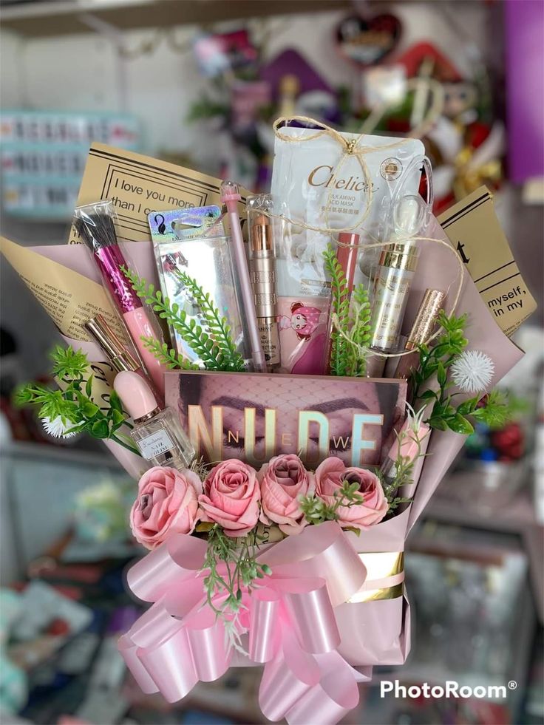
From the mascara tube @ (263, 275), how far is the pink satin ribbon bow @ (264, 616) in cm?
From the mascara tube @ (263, 275) to the pink satin ribbon bow @ (264, 616) it is 27.1 cm.

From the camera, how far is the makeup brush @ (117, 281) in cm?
By my estimate, the makeup brush @ (117, 281) is 67.6 cm from the camera.

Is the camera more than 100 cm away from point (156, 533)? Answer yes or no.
No.

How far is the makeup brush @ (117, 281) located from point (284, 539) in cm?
Going straight from the makeup brush @ (117, 281) to point (284, 539) covers 25.2 cm.

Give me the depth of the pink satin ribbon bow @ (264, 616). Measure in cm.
The image puts the pink satin ribbon bow @ (264, 616) at a depth of 62.4 cm.

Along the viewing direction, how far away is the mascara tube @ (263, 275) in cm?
The mascara tube @ (263, 275) lies at roughly 67.1 cm from the camera.

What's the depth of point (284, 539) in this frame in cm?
Seen from the camera, point (284, 539) lies at a depth of 64.5 cm.

